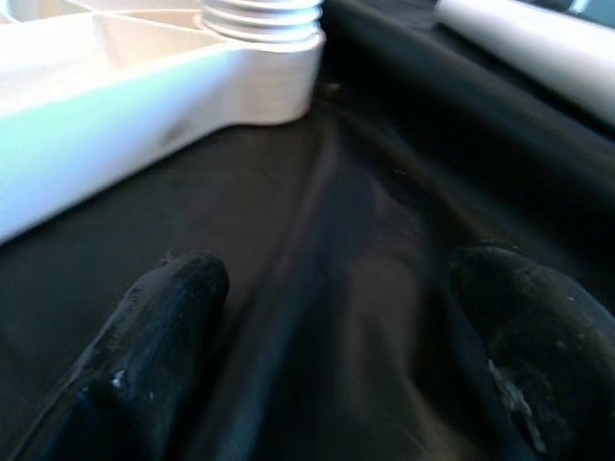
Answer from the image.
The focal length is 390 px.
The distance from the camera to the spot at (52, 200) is 13 cm.
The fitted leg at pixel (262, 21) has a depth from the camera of 16 cm.
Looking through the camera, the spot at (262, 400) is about 8 cm away.
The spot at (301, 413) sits 9 cm from the camera.
